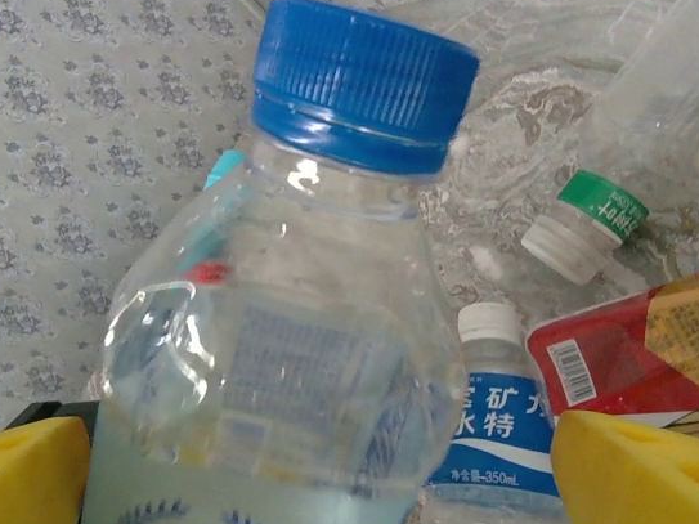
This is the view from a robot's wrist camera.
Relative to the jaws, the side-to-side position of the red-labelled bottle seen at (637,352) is 0.118 m right.
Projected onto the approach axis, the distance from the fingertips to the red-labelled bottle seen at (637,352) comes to 0.080 m.
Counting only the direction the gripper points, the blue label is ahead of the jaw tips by 0.087 m.
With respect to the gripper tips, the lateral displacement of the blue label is 0.070 m right.
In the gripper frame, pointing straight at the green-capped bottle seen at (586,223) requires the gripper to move down.
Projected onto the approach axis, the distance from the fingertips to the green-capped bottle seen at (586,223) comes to 0.156 m.
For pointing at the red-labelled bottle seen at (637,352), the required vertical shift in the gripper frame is down.
